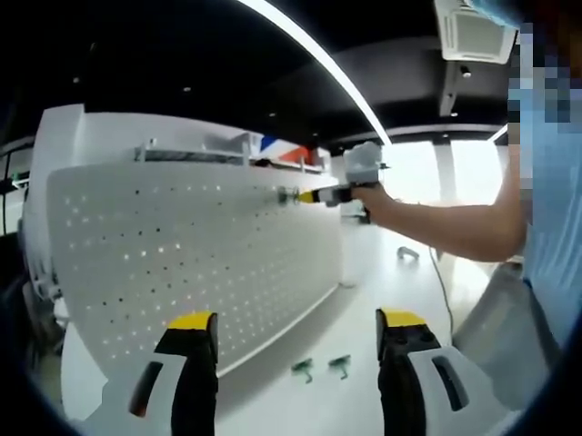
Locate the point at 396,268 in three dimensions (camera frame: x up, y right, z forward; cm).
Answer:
(-19.5, 43.0, 72.3)

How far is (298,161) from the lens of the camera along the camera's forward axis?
4433mm

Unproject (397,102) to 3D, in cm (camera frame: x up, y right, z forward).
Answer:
(246.7, 212.6, 298.8)

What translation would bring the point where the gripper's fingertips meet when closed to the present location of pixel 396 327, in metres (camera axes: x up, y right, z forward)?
(-0.002, 0.054, -0.048)

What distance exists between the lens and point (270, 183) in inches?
14.84

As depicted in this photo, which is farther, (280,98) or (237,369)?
(280,98)

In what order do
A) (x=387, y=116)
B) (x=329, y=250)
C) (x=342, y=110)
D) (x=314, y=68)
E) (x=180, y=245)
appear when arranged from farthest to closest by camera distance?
(x=387, y=116)
(x=342, y=110)
(x=314, y=68)
(x=329, y=250)
(x=180, y=245)

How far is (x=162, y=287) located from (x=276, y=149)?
417.5 cm

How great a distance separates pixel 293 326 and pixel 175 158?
2514mm

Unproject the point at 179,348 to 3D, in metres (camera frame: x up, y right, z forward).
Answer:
(-0.055, -0.050, 0.060)

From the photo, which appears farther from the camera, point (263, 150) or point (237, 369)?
point (263, 150)

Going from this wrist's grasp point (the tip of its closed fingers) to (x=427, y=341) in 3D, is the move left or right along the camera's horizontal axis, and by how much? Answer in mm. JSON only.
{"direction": "right", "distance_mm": 61}

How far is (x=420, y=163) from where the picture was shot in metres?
4.491

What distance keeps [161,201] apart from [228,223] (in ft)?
0.386

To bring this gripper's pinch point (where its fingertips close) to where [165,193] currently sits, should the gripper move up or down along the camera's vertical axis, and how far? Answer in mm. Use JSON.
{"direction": "up", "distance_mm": 88}

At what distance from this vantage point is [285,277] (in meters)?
0.415

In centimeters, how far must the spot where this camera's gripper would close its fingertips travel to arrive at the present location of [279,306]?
30.7

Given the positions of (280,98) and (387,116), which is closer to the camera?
(280,98)

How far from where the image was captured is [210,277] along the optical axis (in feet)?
0.885

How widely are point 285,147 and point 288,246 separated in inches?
166.13

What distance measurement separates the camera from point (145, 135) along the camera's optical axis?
1.837 m

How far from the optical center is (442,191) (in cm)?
418.3

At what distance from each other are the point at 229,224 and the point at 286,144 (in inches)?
172.77

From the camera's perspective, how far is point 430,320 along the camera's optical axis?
0.343 metres

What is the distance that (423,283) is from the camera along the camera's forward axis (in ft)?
1.758

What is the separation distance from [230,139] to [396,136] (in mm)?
4588

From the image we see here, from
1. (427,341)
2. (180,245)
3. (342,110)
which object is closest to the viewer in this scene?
(427,341)
